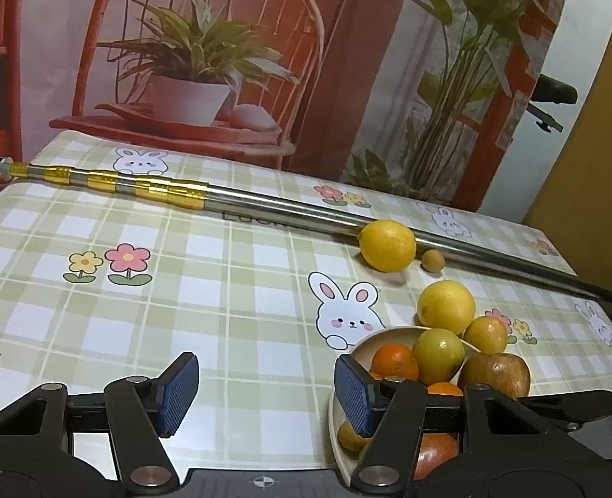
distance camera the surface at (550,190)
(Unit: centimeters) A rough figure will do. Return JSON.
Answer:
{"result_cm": 70}
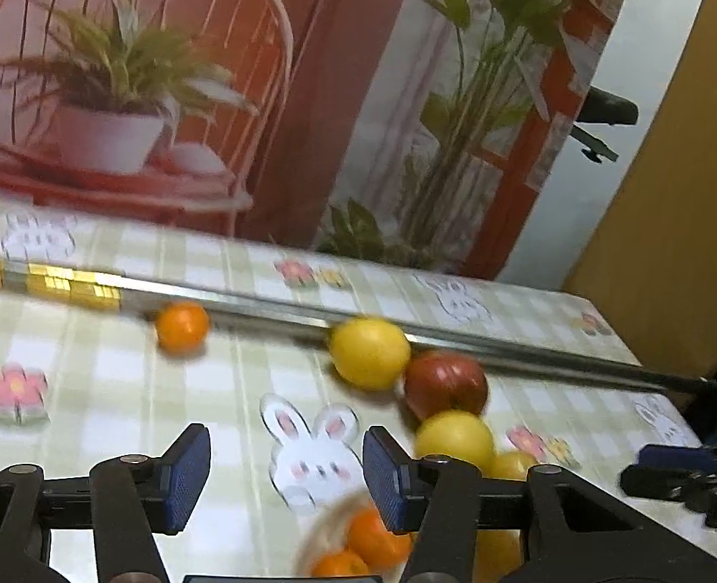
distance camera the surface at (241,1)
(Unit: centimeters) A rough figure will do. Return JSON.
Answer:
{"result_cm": 52}
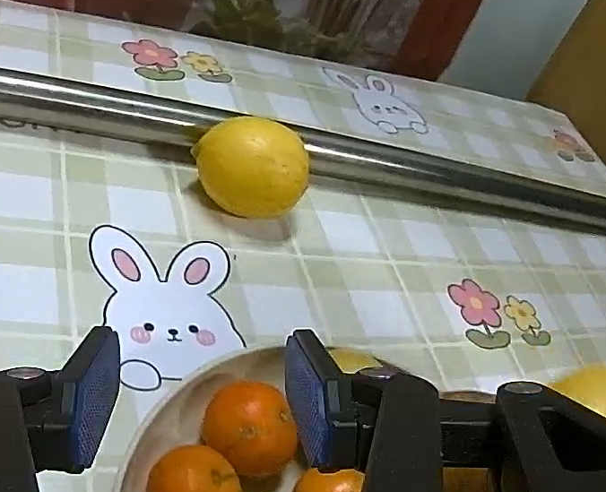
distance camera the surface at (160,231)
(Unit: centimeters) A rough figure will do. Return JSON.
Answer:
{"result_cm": 34}
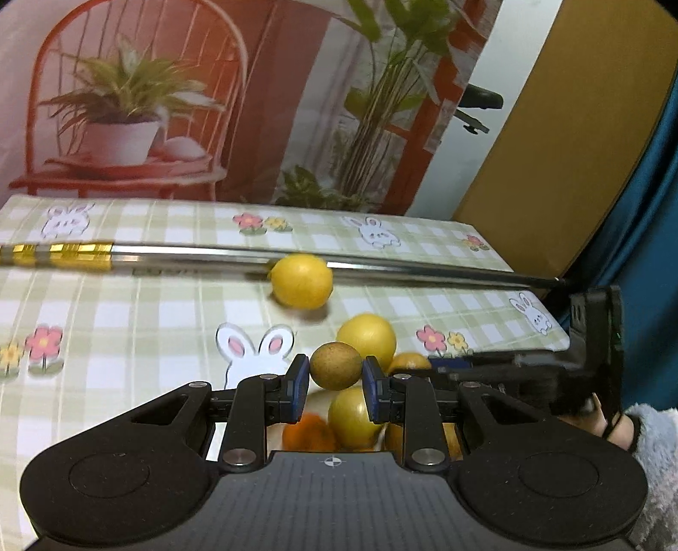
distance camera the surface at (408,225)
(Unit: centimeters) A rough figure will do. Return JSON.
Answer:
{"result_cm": 58}
